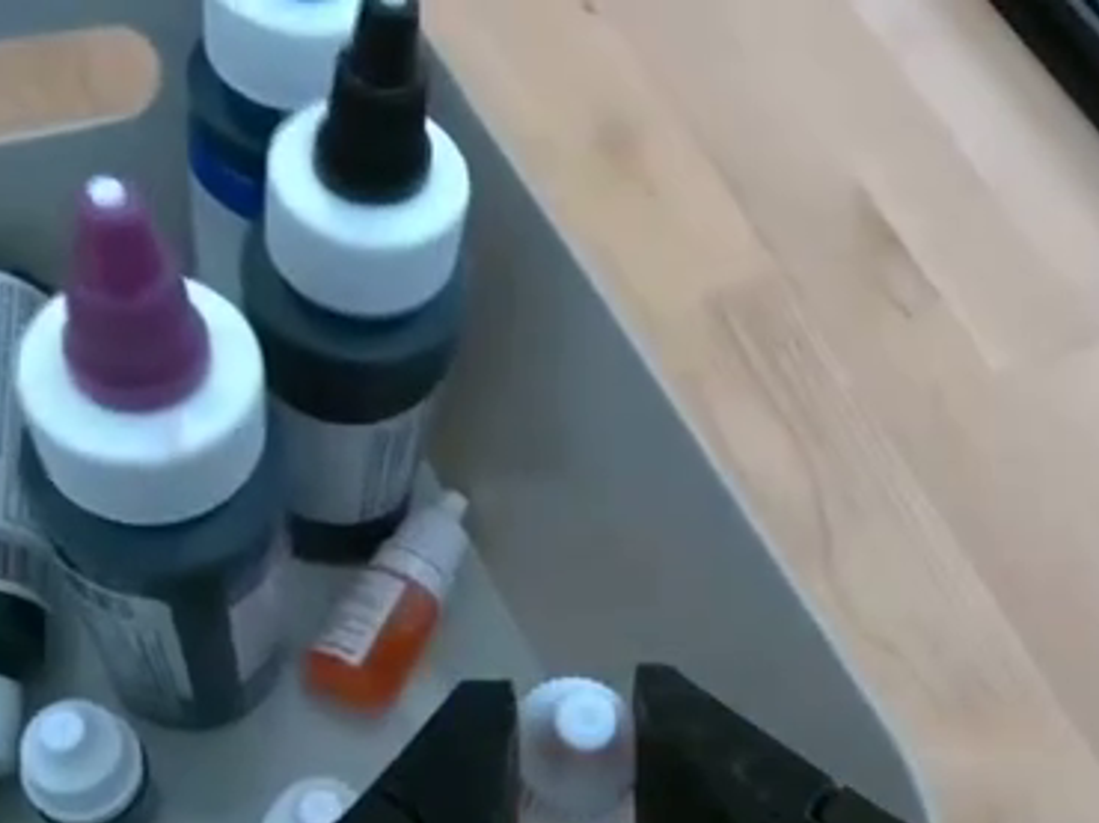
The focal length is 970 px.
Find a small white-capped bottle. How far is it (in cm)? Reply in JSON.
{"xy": [78, 756], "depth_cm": 14.0}
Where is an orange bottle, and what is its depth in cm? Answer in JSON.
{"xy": [363, 655], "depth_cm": 17.7}
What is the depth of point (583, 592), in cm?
18.3
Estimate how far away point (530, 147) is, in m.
0.279
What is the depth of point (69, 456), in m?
0.105
